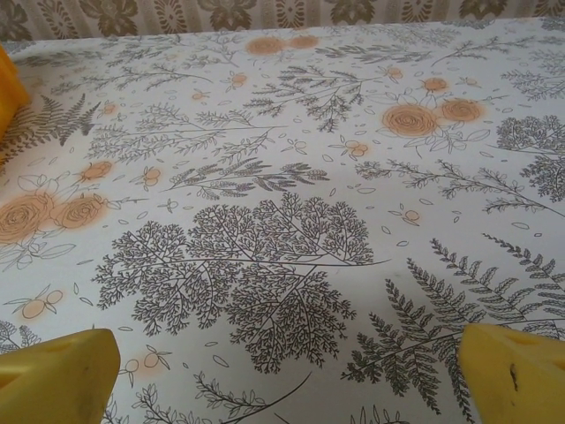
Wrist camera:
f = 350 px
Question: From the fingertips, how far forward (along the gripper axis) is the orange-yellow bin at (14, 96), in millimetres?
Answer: Approximately 251 millimetres.

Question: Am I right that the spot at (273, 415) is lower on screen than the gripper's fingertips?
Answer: Yes.

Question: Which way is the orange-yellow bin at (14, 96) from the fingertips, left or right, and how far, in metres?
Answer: Left by 0.240 metres.

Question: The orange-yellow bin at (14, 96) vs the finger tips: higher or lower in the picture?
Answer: Higher.

